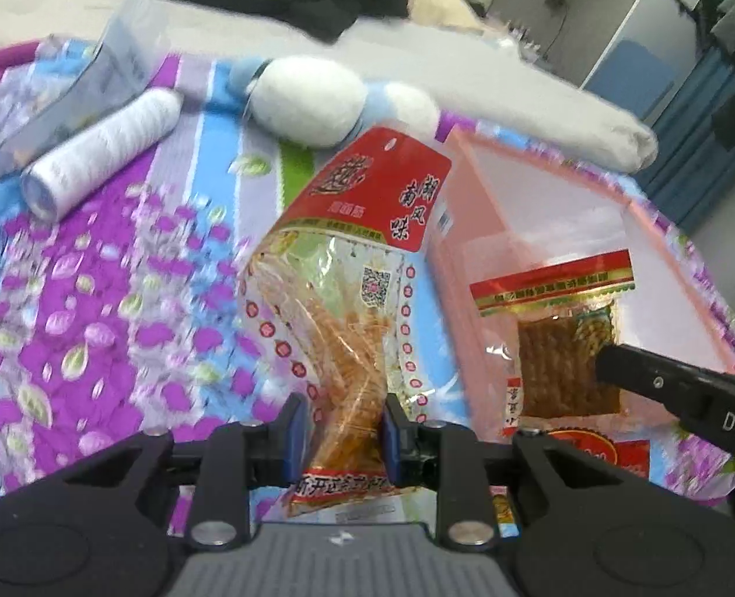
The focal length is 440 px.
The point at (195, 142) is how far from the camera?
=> 45 cm
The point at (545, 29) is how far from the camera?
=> 188 cm
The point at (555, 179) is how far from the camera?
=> 51 cm
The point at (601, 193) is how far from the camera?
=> 54 cm
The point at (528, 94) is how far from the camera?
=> 83 cm
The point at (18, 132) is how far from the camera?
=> 27 cm
